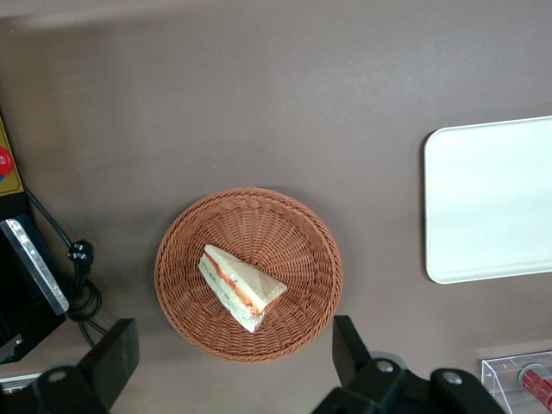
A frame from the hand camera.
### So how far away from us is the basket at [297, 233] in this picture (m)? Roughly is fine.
The camera is 0.55 meters from the basket at [297, 233].

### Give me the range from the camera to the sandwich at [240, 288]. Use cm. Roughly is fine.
48 centimeters, roughly.

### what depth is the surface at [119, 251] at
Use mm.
562 millimeters, roughly.

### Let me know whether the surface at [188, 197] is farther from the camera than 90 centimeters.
no

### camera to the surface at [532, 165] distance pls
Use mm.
About 544 millimeters from the camera.

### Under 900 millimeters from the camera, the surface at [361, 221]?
yes

